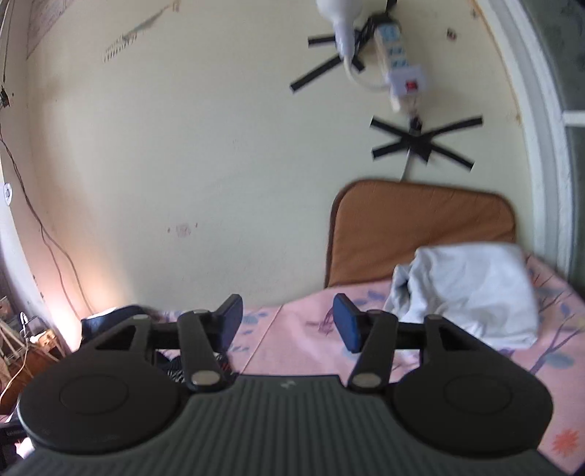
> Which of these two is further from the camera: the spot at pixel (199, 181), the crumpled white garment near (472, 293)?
the spot at pixel (199, 181)
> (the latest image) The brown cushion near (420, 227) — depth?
43.8 cm
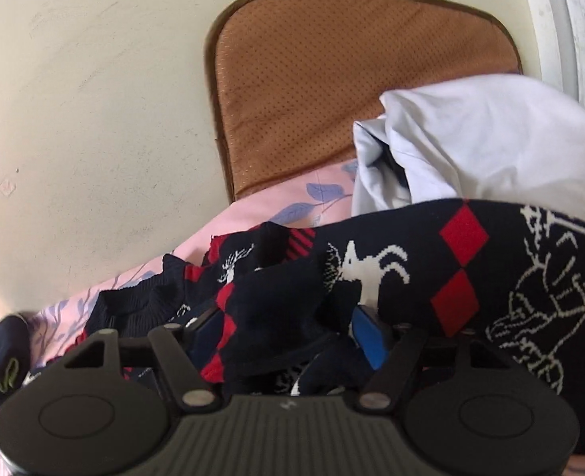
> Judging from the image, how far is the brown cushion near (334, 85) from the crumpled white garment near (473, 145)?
14.3 cm
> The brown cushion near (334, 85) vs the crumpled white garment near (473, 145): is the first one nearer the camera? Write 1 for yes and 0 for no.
0
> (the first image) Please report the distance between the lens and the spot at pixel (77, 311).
56.8 cm
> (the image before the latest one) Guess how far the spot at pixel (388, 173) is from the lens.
43.5 cm
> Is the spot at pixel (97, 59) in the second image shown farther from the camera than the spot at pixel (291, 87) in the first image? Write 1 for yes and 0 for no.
0
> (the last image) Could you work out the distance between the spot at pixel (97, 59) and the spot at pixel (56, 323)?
39.6 cm
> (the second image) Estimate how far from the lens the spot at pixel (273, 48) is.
22.7 cm
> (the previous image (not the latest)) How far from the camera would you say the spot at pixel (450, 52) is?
33.7 cm
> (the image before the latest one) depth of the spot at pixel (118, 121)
45.6 cm
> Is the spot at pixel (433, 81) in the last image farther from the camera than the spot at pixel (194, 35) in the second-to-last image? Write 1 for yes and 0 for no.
0
